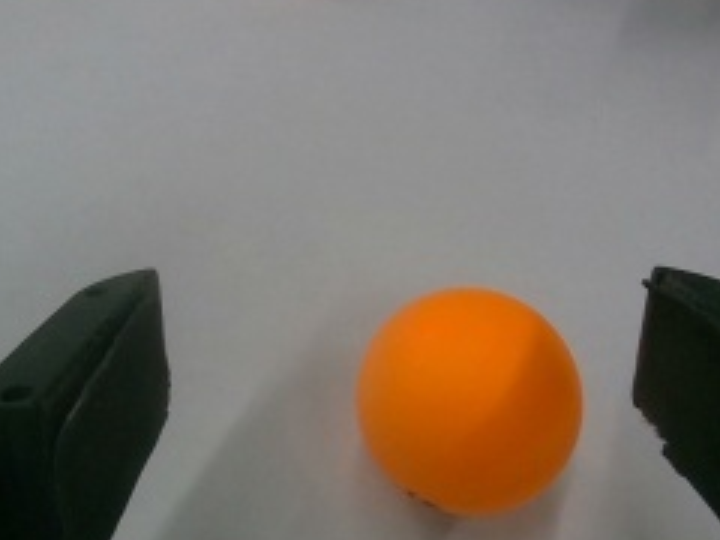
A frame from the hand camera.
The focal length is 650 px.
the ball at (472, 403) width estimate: 3.9 centimetres.
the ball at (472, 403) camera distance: 10.5 centimetres.
